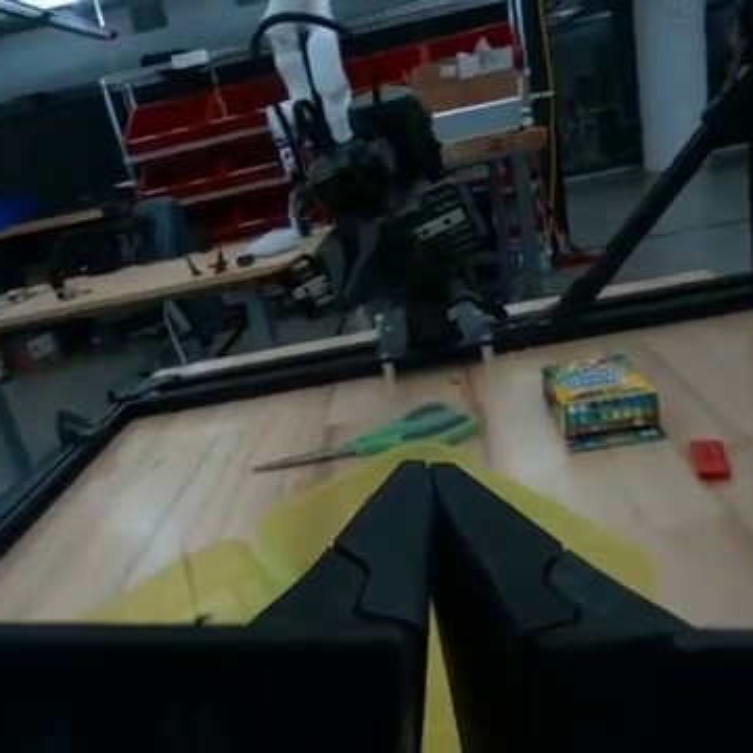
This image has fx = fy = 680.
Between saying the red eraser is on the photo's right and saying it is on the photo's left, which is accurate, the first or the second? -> The first
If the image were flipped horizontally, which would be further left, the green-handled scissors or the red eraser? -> The red eraser
